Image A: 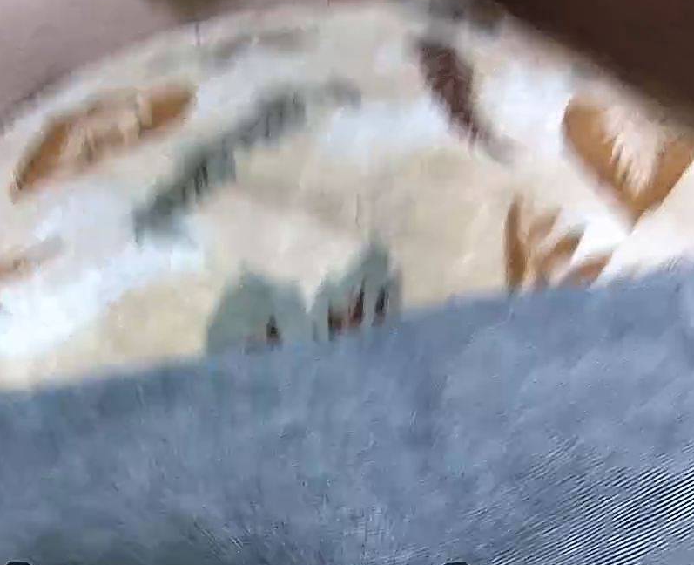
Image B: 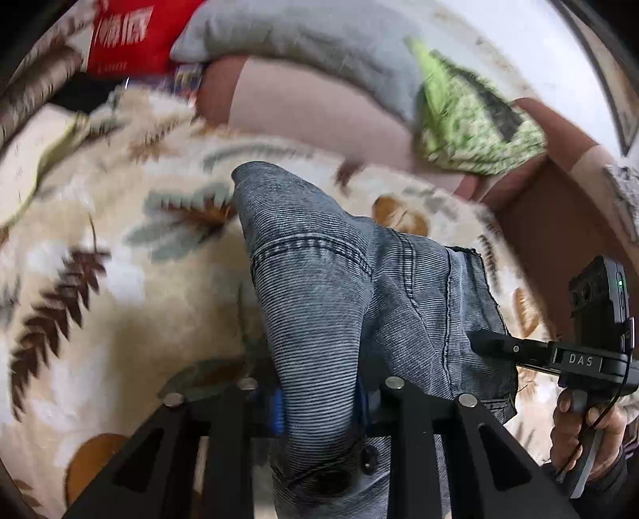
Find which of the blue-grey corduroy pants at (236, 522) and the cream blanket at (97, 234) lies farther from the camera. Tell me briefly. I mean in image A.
The cream blanket is farther.
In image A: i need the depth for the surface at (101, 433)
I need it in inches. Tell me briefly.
That's 6.5in.
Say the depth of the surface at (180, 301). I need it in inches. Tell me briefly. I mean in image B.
I'd say 7.0in.
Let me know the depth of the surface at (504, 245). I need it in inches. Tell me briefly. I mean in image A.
I'd estimate 9.2in.
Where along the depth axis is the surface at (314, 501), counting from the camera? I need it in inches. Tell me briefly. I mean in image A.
It's about 5.9in away.
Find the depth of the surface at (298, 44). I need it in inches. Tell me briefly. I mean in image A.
Approximately 18.2in.
